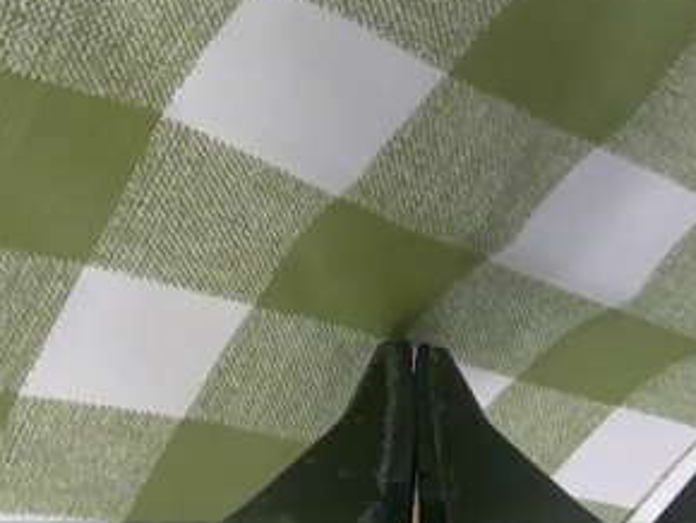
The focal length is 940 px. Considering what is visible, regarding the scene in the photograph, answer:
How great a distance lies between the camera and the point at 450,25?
10.9cm

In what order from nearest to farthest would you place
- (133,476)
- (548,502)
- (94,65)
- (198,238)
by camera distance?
(548,502)
(94,65)
(198,238)
(133,476)

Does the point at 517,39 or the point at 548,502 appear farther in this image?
the point at 517,39

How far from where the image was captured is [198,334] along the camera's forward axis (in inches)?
5.48

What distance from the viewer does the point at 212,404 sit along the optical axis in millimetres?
148

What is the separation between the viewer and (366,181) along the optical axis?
126 mm

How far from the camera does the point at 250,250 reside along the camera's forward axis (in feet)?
0.435

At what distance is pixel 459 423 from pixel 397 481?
0.70 inches

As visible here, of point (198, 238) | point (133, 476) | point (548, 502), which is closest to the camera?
point (548, 502)

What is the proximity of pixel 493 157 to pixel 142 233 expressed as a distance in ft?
0.155

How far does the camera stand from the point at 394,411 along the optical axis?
11.4 cm

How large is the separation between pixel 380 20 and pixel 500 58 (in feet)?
0.053

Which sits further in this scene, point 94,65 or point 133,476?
point 133,476

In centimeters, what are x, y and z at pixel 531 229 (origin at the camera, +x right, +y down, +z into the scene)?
(2.7, -0.5, 13.6)

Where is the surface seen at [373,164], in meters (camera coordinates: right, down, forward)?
(0.003, -0.013, 0.124)

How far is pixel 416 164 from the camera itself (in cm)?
12.5

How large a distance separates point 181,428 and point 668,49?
0.091m

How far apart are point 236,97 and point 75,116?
0.062 feet

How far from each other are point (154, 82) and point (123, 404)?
0.174ft

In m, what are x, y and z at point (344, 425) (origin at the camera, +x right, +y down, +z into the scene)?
(0.000, 0.019, 0.110)

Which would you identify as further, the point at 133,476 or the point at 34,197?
the point at 133,476

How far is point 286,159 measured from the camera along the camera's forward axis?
0.402 ft

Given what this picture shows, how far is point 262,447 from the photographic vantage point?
15.6 cm
